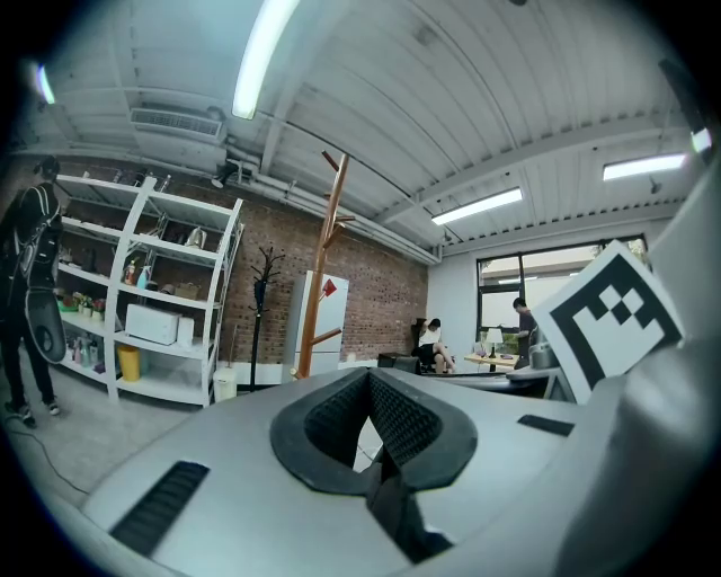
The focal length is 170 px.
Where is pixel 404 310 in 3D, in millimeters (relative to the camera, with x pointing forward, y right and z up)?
(3317, 826, -452)

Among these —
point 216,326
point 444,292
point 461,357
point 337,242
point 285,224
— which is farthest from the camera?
point 444,292

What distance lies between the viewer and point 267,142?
124.3 centimetres

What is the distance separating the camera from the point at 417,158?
1531 millimetres

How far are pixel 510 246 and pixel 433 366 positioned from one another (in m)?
2.721

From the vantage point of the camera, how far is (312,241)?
2285mm

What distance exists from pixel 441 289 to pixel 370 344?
201.4 cm

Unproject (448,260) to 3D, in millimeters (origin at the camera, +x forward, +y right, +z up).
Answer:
(3531, 1901, 603)

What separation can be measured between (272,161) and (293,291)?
1.685m

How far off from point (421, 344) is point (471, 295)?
142.3cm

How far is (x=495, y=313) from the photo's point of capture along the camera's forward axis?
2.766 metres

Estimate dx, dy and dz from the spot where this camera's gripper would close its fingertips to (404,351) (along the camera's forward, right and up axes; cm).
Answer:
(315.4, 82.8, -122.6)

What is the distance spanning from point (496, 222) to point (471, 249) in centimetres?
76.6

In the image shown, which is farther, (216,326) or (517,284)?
(517,284)

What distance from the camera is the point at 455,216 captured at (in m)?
1.904

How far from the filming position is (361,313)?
8.844ft

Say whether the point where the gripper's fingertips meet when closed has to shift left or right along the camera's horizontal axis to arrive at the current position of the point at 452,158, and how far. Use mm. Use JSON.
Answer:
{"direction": "right", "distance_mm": 933}

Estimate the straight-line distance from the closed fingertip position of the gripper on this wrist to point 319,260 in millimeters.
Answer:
388

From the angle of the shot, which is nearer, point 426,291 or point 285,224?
point 285,224

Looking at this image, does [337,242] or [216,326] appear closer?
[216,326]

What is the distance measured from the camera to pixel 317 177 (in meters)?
1.992

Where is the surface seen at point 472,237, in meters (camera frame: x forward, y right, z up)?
(2.956, 2.155, 1.004)

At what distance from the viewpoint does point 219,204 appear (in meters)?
1.564

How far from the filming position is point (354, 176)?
1941 mm

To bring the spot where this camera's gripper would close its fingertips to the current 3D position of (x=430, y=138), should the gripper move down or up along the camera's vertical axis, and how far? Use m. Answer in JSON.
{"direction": "up", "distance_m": 1.491}

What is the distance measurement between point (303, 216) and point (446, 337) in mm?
3429

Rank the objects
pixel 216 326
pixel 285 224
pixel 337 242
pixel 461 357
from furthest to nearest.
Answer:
pixel 461 357 → pixel 337 242 → pixel 285 224 → pixel 216 326
